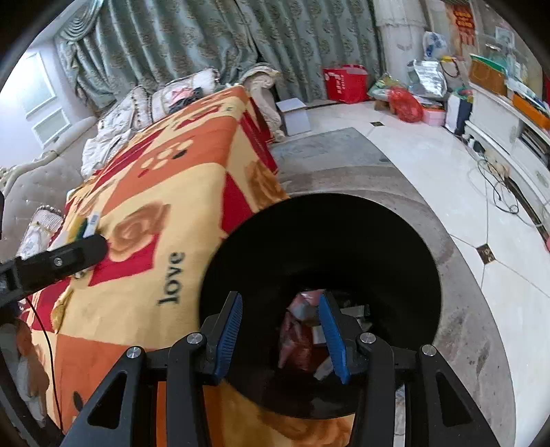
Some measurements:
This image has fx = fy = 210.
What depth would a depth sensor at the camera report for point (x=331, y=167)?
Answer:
1003mm
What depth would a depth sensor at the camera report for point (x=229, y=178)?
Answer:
317mm
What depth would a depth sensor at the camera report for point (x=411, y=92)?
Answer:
1113mm
